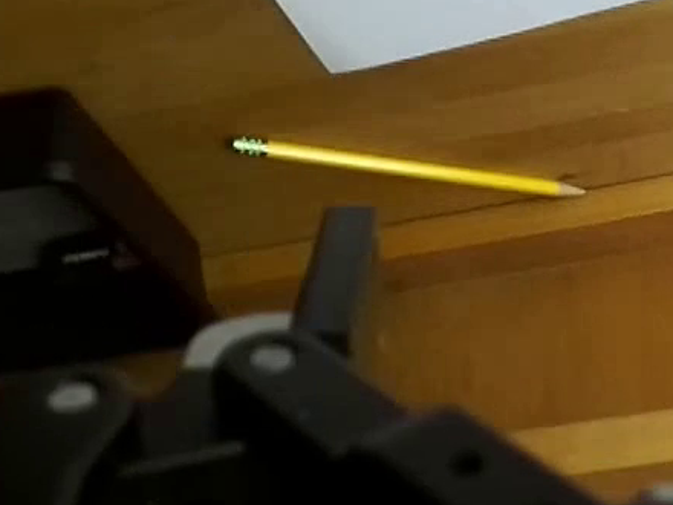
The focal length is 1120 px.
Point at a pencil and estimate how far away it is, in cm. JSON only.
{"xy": [409, 169], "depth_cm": 52.2}
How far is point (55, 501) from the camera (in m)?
0.094
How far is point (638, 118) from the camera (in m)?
0.511
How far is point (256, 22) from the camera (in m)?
0.429
